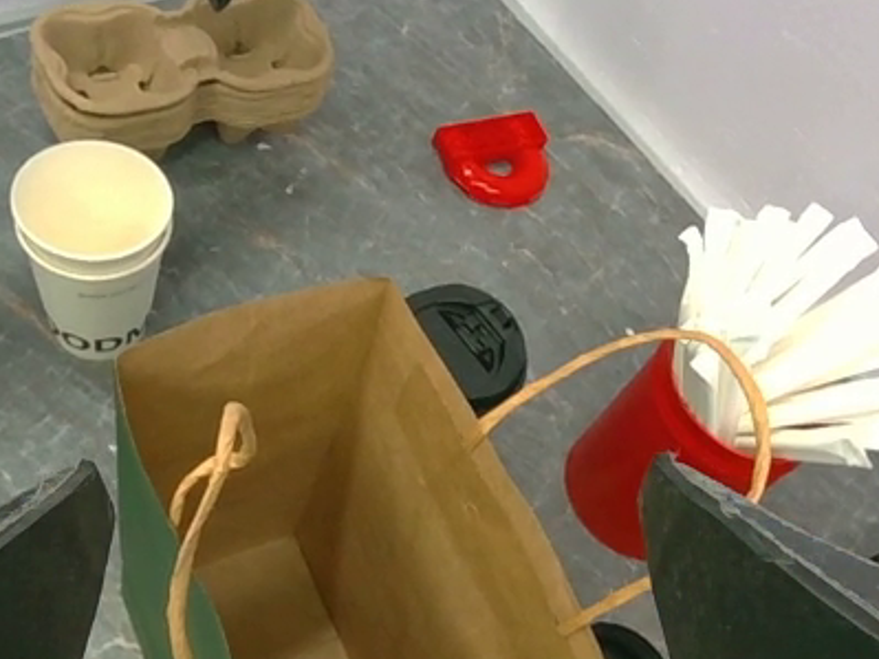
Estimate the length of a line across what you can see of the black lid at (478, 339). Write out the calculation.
True size ≈ 7.8 cm
Endpoints: (444, 285), (512, 393)
Apparent size = √((512 − 444)² + (393 − 285)²) = 128 px
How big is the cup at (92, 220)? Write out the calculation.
True size ≈ 14.1 cm
Endpoints: (92, 142), (92, 360)
Apparent size = 360 − 142 = 218 px
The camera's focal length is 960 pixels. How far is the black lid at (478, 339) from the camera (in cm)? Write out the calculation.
Distance = focal length × true size / apparent size = 960 × 7.8 / 128 = 58.5 cm
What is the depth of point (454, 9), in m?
0.909
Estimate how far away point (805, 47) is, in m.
0.733
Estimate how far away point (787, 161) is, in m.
0.779
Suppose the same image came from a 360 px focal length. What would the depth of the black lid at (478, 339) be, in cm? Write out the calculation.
Distance = focal length × true size / apparent size = 360 × 7.8 / 128 = 21.9 cm
